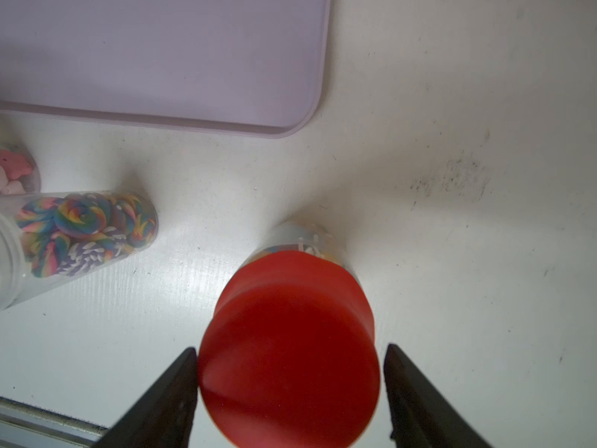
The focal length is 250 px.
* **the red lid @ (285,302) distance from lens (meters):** 0.087
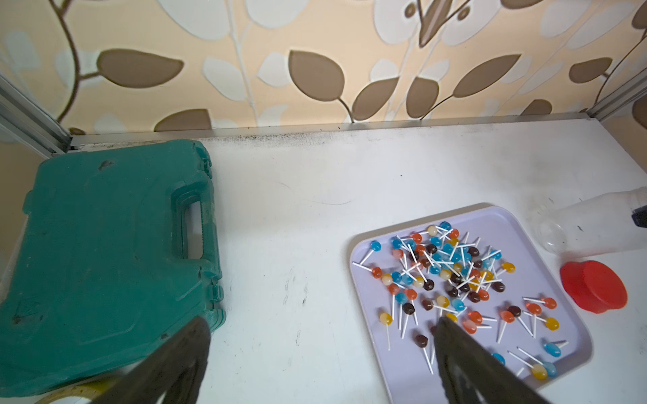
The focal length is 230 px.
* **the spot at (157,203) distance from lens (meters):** 0.276
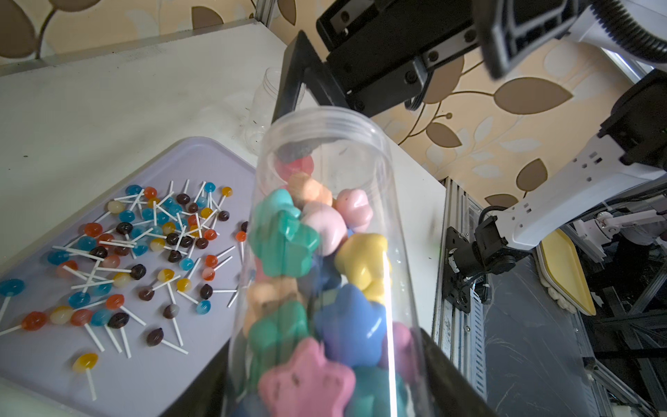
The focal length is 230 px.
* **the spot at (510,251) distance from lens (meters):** 0.437
